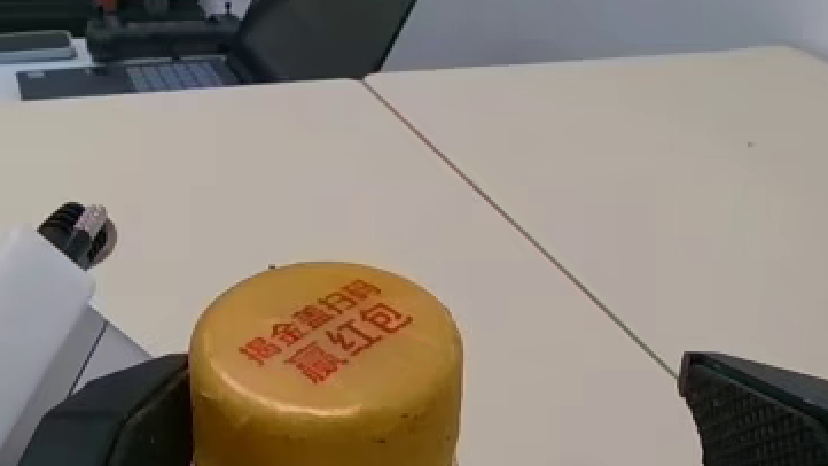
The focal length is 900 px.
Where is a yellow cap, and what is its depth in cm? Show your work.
Location: (324, 363)
Edges: (193, 421), (457, 421)
Size in the image = 457 - 193 = 264 px
True size ≈ 2.6 cm
Depth = focal length * true size / size in the image = 900 * 2.6 / 264 = 8.9 cm
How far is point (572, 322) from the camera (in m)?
0.376
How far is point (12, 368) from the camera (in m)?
0.098
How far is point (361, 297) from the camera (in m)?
0.097
